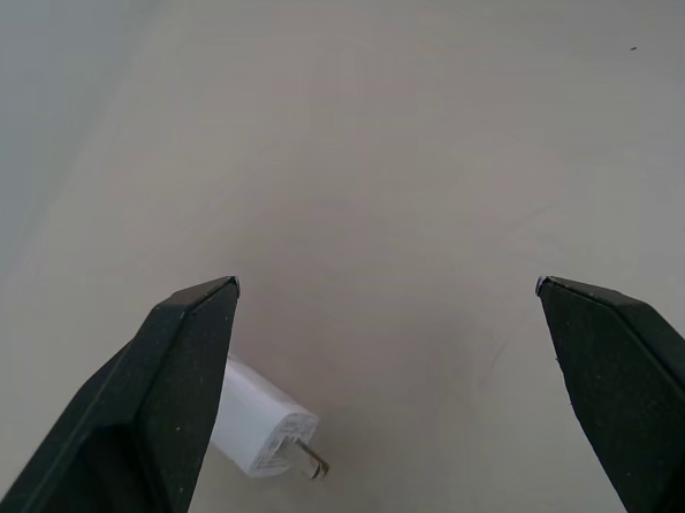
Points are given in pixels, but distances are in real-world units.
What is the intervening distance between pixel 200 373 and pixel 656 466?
7.1 centimetres

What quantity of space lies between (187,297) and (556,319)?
75 millimetres

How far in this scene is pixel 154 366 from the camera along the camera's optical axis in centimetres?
6.4

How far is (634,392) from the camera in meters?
0.07

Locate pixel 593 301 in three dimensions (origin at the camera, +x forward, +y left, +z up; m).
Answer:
(0.081, -0.045, -0.008)

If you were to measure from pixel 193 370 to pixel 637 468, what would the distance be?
0.07 meters

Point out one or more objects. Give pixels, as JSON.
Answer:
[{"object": "white charger", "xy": [258, 423]}]

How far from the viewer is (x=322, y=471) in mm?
146

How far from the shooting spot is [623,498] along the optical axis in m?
0.07

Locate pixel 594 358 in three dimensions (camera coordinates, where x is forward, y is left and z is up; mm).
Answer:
(80, -45, -18)

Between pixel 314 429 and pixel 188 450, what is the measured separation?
8.4 cm

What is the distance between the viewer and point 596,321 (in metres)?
0.08

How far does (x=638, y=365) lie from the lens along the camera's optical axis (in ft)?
0.22

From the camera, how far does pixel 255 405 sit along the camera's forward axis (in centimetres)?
13.9

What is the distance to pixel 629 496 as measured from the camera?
0.229ft
